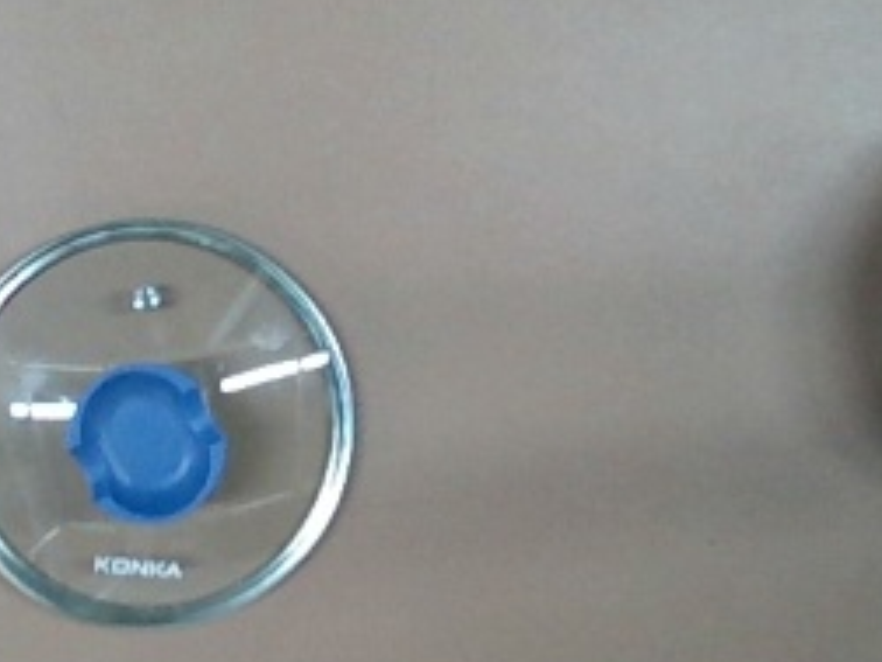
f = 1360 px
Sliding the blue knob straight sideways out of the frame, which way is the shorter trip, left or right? left
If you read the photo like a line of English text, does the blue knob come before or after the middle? before
